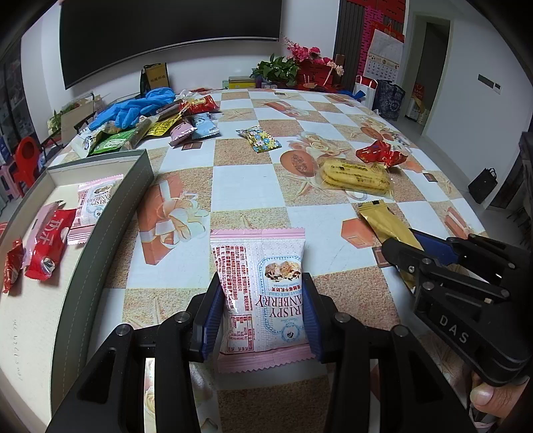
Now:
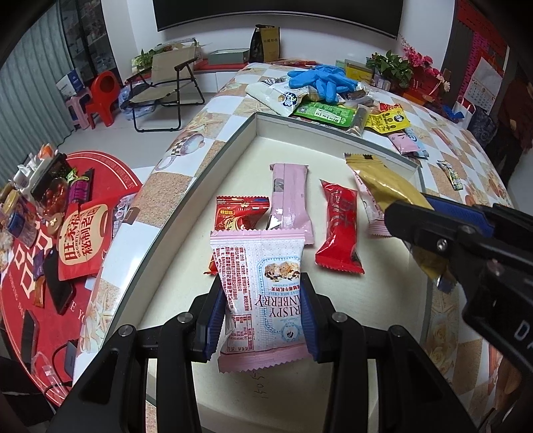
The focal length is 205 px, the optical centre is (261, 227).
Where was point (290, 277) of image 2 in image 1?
moved
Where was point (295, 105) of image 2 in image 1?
[91, 146]
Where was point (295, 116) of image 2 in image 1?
[92, 156]
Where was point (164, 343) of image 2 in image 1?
on the gripper
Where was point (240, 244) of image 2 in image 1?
moved
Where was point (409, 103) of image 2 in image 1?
[248, 91]
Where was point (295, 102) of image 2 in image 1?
[91, 143]
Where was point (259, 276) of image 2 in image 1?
moved
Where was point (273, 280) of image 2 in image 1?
moved
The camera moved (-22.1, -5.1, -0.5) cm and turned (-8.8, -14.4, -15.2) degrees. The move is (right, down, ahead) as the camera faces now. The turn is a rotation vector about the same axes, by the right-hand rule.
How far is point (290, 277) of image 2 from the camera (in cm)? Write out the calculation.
Same point in image 1: it moved, so can't triangulate
Depth by eye ≈ 10.4 cm
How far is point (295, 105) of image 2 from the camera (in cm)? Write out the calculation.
Same point in image 1: (91, 146)
Lens distortion: too large to triangulate
Depth by eye ≈ 26.6 cm
